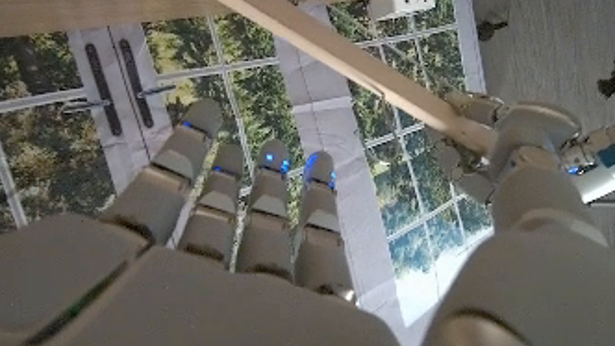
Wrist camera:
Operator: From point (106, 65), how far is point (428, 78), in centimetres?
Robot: 73.2
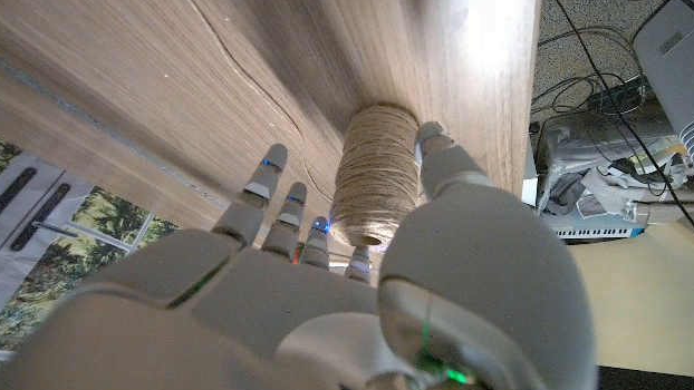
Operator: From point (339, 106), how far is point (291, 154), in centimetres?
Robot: 9.6
